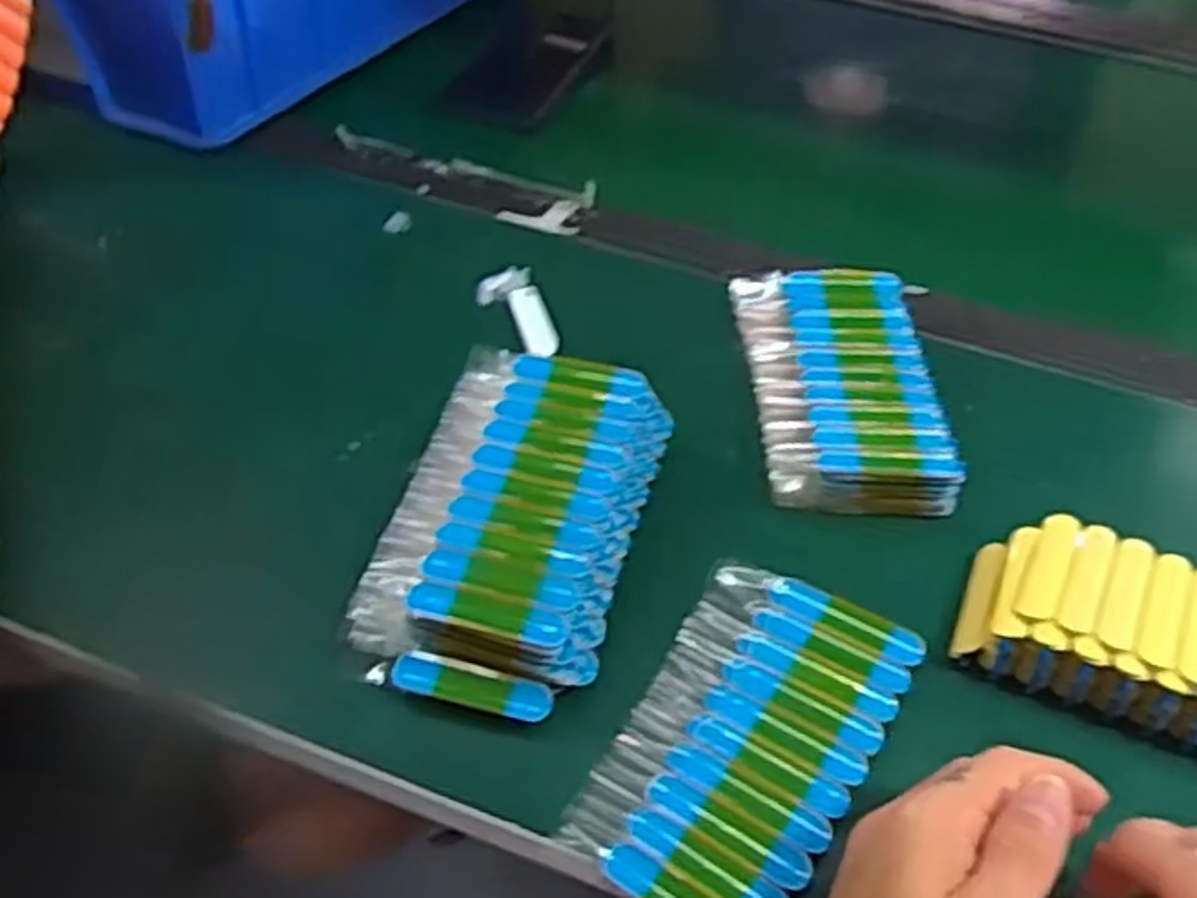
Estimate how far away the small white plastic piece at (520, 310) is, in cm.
58.9
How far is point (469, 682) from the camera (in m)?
0.414
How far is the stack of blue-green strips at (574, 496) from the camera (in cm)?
46.0
